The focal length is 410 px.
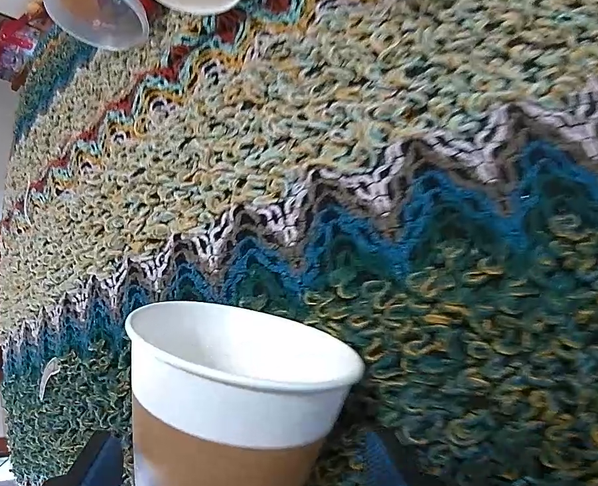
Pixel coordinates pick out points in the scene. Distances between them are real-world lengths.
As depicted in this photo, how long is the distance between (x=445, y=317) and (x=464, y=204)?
0.038 m

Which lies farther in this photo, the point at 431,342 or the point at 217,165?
the point at 217,165

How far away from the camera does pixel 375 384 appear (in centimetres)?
13.1

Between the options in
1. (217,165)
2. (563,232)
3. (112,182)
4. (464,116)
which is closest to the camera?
(563,232)

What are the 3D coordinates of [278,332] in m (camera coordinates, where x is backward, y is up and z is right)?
(-0.139, -0.031, -0.007)

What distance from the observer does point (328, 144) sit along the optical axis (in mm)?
164

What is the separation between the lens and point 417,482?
0.270ft

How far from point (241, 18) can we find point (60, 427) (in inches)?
11.30

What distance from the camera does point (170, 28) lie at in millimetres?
252

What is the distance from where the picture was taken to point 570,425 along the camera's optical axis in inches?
3.75

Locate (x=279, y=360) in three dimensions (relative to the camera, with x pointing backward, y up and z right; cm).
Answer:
(-13.1, -3.9, -0.6)

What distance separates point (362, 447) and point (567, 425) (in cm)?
7.1

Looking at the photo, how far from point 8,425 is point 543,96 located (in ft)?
1.445

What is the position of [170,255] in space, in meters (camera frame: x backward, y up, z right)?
(-0.199, -0.005, -0.064)

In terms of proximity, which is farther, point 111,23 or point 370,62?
point 111,23

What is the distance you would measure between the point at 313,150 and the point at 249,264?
55 millimetres

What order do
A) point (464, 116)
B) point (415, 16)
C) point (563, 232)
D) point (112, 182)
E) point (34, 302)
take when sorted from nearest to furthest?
1. point (563, 232)
2. point (464, 116)
3. point (415, 16)
4. point (112, 182)
5. point (34, 302)

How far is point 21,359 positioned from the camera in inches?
10.89

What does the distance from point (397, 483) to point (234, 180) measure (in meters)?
0.142

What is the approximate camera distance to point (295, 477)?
100 mm

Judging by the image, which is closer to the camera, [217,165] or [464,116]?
[464,116]

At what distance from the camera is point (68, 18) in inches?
10.12

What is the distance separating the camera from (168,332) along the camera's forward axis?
12.2 centimetres
